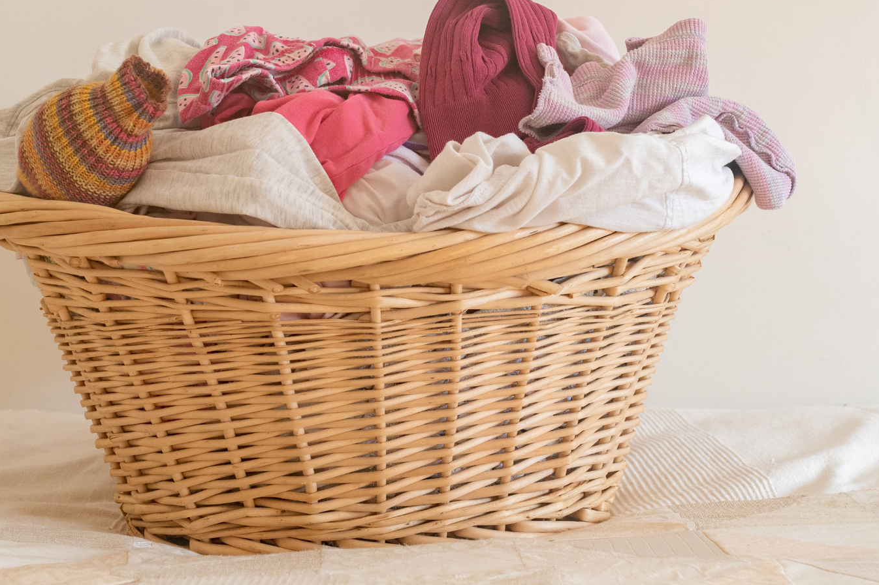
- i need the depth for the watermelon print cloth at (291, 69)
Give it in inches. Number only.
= 26.8
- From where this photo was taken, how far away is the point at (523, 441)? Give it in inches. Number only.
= 23.1
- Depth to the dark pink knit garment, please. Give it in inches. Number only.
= 25.9
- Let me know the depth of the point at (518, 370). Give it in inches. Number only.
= 22.2
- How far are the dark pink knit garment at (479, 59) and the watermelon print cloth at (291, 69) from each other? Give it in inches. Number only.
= 5.7
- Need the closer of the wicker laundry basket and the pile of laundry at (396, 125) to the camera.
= wicker laundry basket
